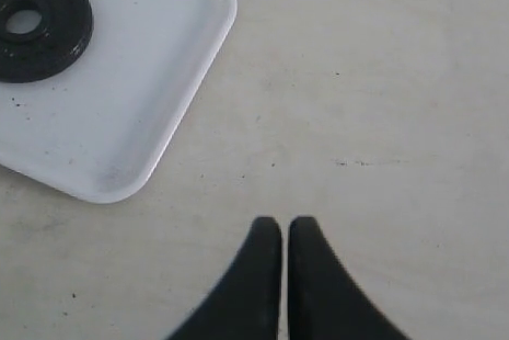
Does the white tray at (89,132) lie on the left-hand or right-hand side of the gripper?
left
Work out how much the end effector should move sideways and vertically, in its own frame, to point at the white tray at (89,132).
13.5 centimeters to the left / 6.9 centimeters down
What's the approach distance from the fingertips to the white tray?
23.7 centimeters
